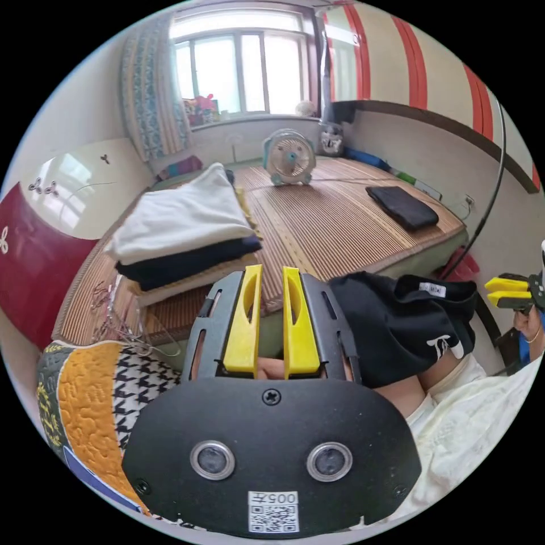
Does pixel [137, 229] lie beyond 50 cm of the camera?
No
Say the depth of pixel [401, 184]. Reply in plain English.
The camera is separated from pixel [401, 184] by 109.8 cm.
What's the distance from my viewpoint to pixel [147, 317]? Reply in plain English.
From the lens, pixel [147, 317] is about 39.9 cm away.
Is the distance from the camera to pixel [250, 135] smaller than the distance from the camera to pixel [323, 226]?
No
From the camera, how far is pixel [217, 201]? Reply in plain English.
By my estimate, pixel [217, 201] is 37.7 cm from the camera.
I want to know how far pixel [225, 197] is from the camera. Reply in plain English.
The distance between the lens and pixel [225, 197] is 38.0 cm.
